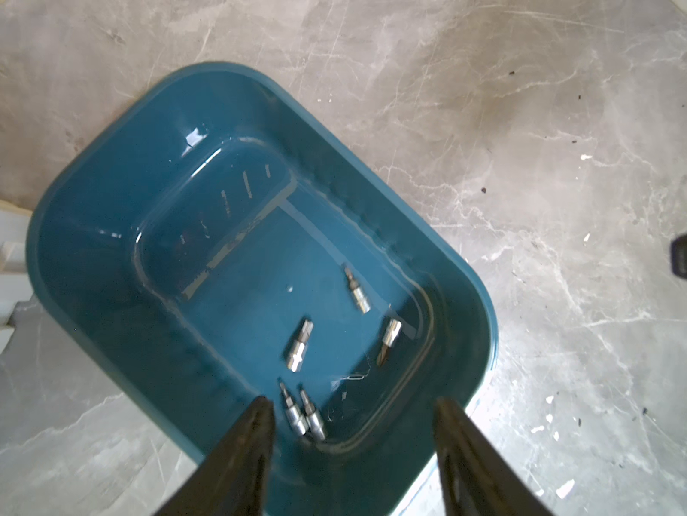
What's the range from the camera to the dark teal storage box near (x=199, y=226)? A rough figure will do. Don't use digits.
two hundred sixteen millimetres
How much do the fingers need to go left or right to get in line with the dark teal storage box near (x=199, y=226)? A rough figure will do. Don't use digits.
left: one hundred twelve millimetres
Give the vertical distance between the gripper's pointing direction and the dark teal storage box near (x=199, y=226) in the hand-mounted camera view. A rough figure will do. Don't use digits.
up: five millimetres
